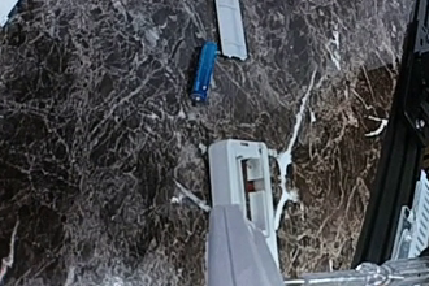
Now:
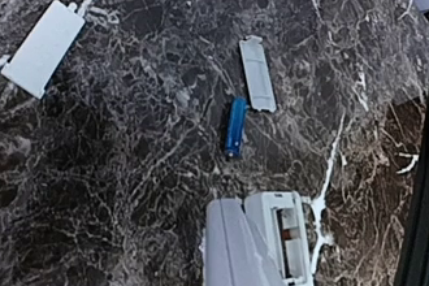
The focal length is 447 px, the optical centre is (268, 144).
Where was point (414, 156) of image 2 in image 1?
[383, 120]
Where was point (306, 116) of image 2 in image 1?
[277, 68]
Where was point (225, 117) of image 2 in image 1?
[194, 61]
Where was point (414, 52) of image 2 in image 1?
[389, 18]
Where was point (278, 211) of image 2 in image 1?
[244, 160]
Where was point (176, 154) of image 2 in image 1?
[140, 93]
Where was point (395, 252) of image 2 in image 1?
[360, 216]
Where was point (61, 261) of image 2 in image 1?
[13, 199]
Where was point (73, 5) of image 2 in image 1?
out of view
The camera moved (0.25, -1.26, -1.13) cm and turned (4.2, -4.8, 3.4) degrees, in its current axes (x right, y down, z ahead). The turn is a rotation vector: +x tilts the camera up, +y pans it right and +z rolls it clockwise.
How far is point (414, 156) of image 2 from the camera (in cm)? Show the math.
Match in image 1: (383, 120)
Lens distortion: too large to triangulate
Estimated depth: about 46.3 cm
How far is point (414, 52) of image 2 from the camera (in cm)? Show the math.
Match in image 1: (389, 18)
Lens distortion: too large to triangulate
Estimated depth: about 54.8 cm
